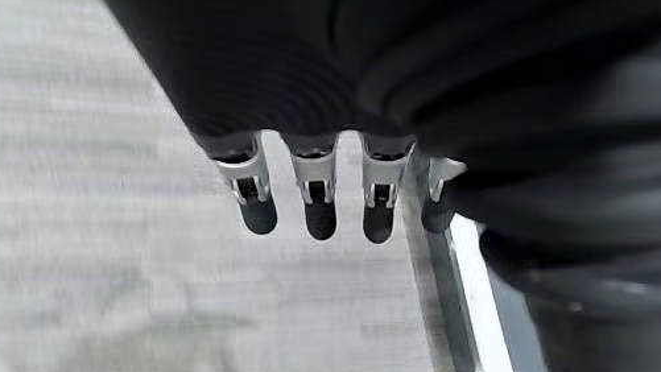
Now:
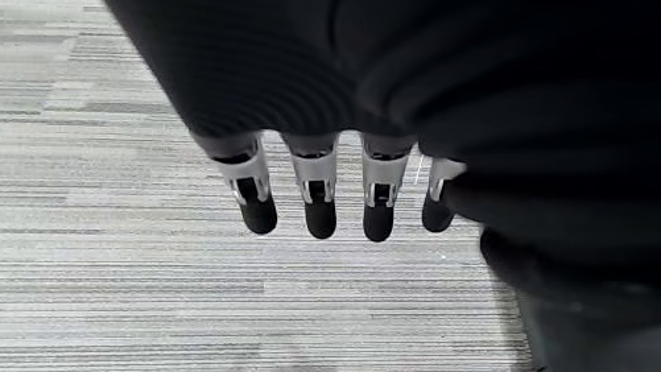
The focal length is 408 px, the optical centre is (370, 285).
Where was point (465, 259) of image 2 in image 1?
hidden
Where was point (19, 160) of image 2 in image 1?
out of view
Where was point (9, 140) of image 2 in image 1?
out of view
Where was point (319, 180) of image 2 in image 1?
on the gripper
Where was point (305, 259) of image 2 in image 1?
hidden
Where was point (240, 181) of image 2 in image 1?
on the gripper
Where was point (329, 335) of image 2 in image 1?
hidden
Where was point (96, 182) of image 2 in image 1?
out of view
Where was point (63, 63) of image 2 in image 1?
out of view
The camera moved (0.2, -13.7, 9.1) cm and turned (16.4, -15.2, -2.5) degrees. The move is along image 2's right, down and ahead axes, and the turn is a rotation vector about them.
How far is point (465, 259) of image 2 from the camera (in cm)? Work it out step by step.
Same point in image 1: hidden, so can't triangulate
Depth by eye ~ 75.4 cm
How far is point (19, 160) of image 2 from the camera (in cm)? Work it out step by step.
Same point in image 1: out of view, so can't triangulate
Depth by eye ~ 77.3 cm
